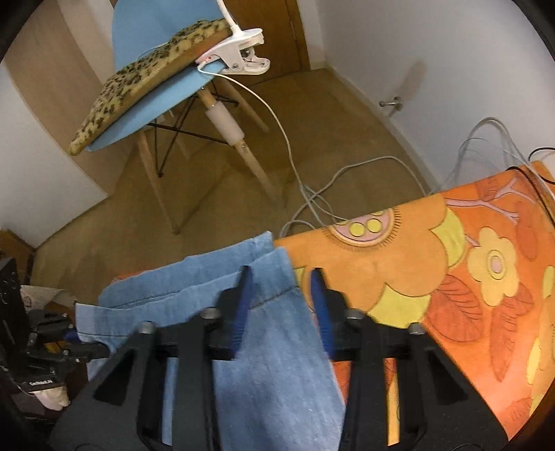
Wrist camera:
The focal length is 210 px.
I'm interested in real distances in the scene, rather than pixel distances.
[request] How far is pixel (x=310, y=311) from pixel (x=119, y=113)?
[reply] About 14.2 inches, straight-line.
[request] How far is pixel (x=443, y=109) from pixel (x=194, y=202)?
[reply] About 31.0 inches, straight-line.
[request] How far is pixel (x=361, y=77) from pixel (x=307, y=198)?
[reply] About 23.8 inches, straight-line.
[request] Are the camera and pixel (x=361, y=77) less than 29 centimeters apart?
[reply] no
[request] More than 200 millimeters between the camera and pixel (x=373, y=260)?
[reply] no
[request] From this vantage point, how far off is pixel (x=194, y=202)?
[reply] Pixel (x=194, y=202) sits about 27.0 inches away.
